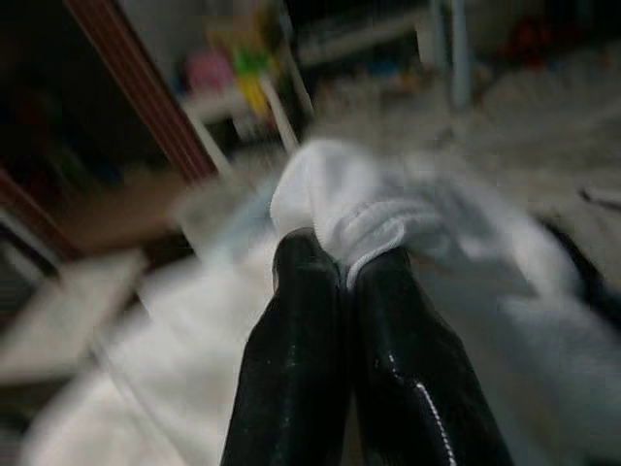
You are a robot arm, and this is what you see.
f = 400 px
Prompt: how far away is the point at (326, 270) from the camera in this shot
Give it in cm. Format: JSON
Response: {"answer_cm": 7.3}

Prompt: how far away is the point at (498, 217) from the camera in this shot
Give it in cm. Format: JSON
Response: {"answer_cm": 15.2}

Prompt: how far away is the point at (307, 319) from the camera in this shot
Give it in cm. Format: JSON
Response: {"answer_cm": 6.4}

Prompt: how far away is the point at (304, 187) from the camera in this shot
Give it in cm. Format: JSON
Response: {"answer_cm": 10.1}

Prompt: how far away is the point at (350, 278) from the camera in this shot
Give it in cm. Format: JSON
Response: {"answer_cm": 7.7}

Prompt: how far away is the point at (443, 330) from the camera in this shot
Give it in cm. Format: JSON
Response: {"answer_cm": 6.4}

